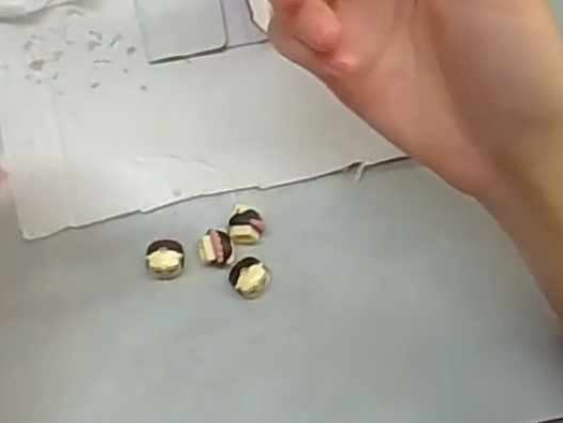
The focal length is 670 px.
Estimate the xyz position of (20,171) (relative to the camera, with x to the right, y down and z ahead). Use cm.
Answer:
(-11.4, -1.8, 30.0)

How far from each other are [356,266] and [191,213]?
7.8 centimetres

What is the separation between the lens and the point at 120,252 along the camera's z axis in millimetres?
303

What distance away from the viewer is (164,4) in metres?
0.305

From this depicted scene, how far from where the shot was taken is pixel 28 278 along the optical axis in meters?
0.299

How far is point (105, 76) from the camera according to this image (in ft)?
1.001

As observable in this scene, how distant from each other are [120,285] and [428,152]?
0.488ft

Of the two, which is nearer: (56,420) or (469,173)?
(469,173)

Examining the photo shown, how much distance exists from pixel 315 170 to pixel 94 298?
0.374 ft

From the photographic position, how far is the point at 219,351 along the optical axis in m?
0.305

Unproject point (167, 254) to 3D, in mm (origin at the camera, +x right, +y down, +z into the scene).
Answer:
(-48, 19, 290)

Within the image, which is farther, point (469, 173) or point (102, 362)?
point (102, 362)

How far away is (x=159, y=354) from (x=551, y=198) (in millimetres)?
179

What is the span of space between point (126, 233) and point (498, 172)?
0.535 ft

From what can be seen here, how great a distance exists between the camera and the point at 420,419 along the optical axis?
29.7 cm

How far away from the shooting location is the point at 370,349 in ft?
0.989

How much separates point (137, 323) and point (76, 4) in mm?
146

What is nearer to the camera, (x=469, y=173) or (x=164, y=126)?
(x=469, y=173)

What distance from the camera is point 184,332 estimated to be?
0.999ft

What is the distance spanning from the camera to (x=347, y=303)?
30.3 centimetres

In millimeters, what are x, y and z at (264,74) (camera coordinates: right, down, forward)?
(-8, -62, 306)
